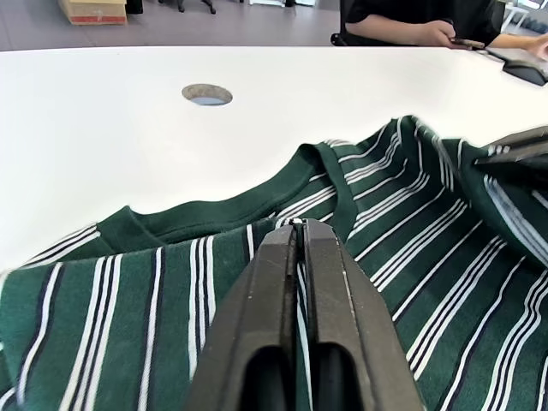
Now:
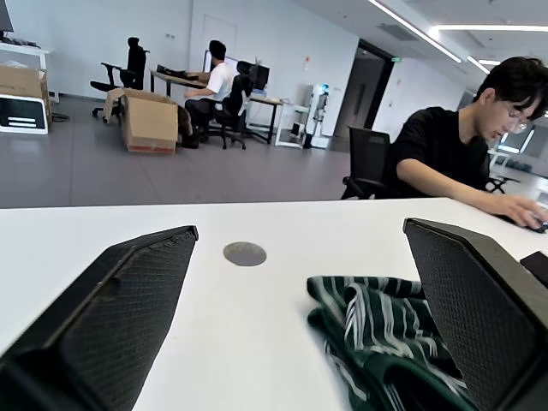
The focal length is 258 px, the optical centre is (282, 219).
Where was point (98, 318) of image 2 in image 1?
on the gripper
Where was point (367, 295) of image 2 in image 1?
moved
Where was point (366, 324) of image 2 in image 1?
moved
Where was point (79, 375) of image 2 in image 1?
on the gripper
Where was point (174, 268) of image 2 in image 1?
on the gripper
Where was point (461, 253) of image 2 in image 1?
on the gripper
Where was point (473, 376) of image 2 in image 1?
on the gripper
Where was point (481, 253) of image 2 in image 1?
on the gripper
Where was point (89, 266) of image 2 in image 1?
on the gripper
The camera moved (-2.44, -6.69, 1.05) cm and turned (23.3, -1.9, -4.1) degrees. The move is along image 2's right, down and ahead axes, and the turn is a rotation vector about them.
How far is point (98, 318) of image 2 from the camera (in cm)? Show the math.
In image 1: it moves with the camera, so can't triangulate
Depth by eye ≈ 5.4 cm
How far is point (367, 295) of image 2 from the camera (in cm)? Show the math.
In image 1: it moved, so can't triangulate
Depth by eye ≈ 29.2 cm
